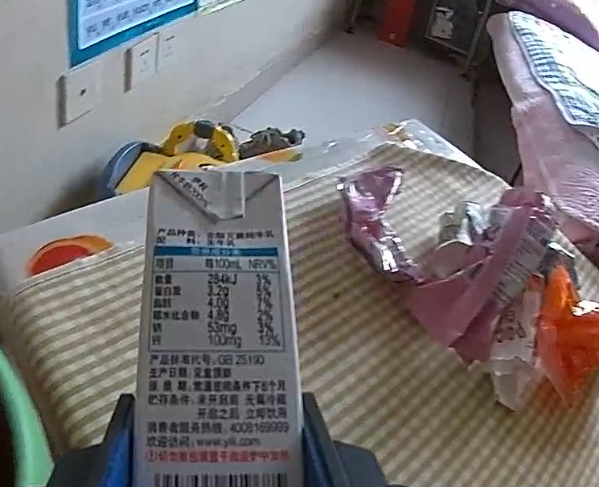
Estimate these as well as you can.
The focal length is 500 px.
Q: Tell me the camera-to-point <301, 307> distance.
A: ~0.351 m
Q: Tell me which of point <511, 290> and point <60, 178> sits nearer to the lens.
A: point <511, 290>
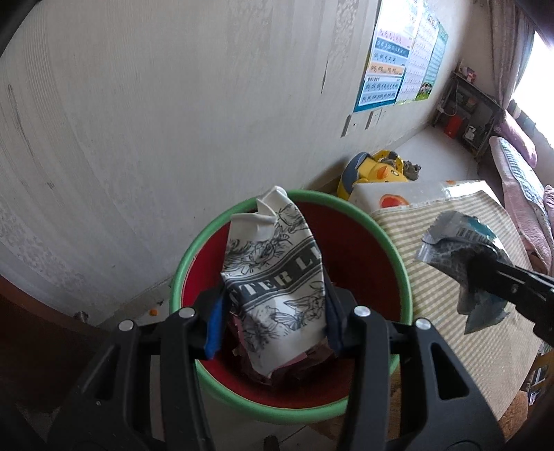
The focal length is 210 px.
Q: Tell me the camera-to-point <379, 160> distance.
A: ~0.817 m
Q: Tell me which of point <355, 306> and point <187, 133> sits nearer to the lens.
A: point <355, 306>
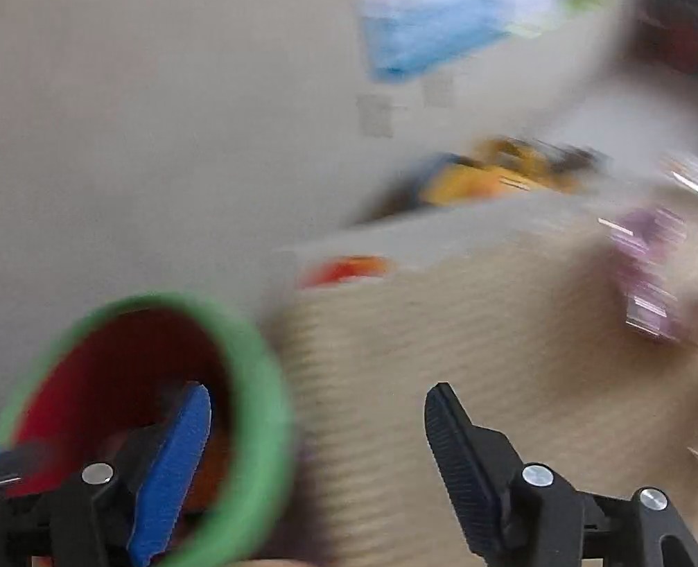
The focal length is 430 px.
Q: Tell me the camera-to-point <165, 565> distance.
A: ~0.172 m
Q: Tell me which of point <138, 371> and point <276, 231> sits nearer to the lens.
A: point <138, 371>
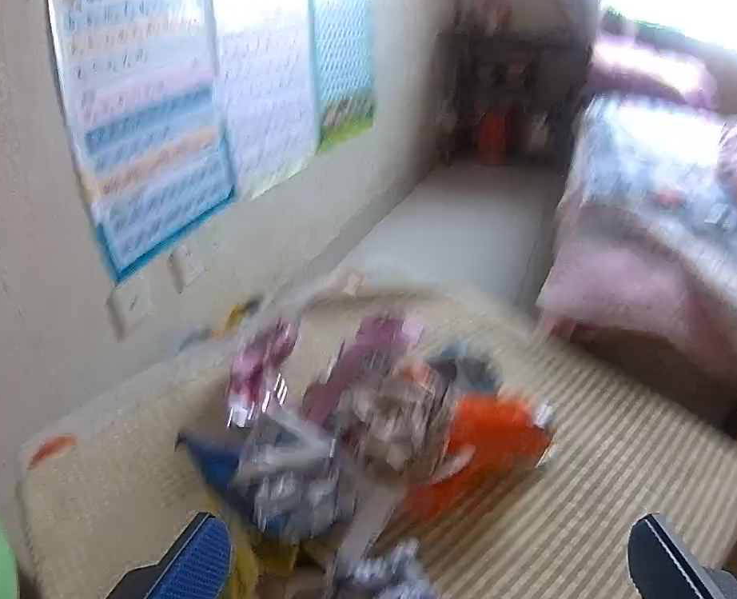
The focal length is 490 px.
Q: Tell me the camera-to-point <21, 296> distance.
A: ~0.635 m
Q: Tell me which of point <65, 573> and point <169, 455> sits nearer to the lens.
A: point <65, 573>
